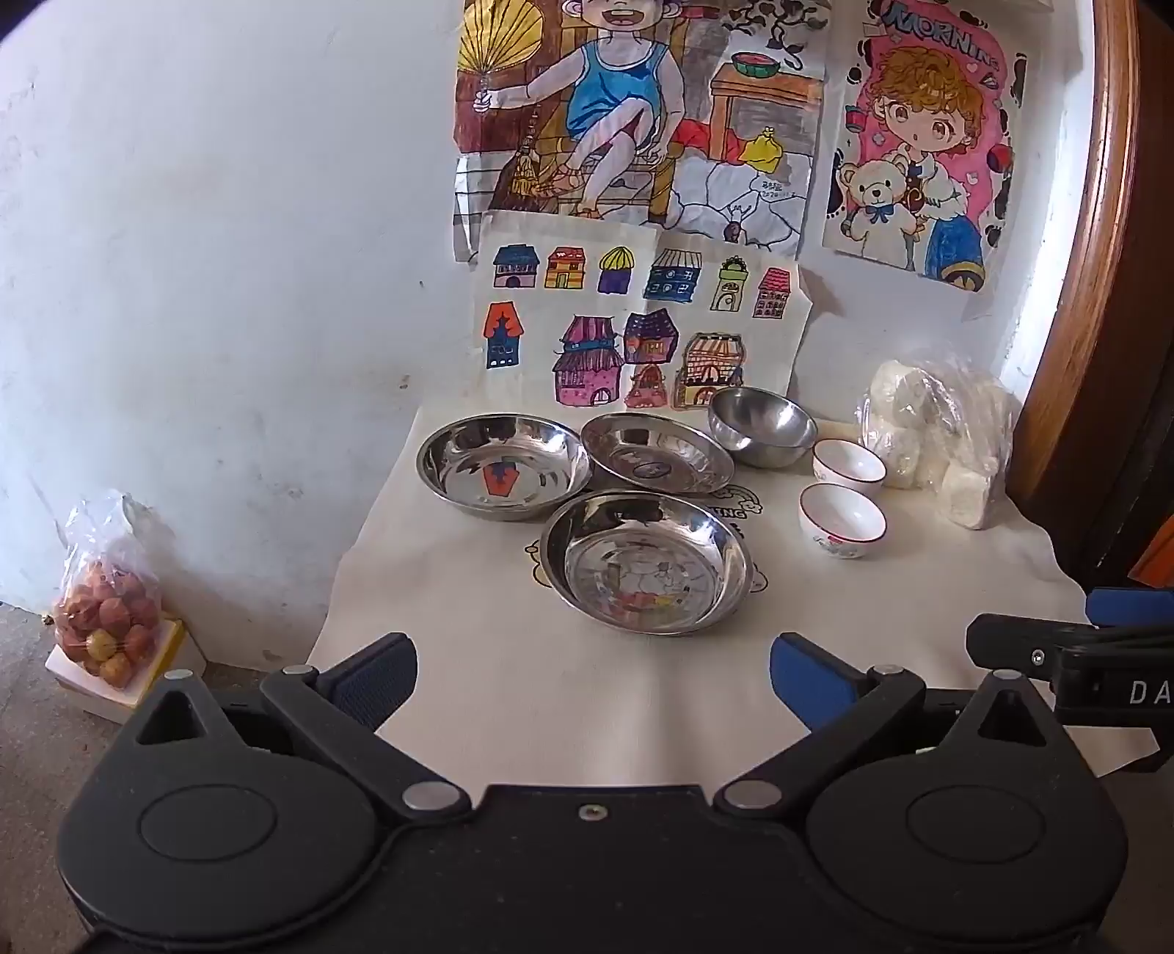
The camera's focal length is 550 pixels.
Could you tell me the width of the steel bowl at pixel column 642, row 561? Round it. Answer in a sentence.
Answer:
In reality, the steel bowl at pixel column 642, row 561 is 6 inches wide.
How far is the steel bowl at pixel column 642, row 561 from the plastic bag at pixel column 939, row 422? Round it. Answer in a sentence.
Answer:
The distance from the steel bowl at pixel column 642, row 561 to the plastic bag at pixel column 939, row 422 is 15 inches.
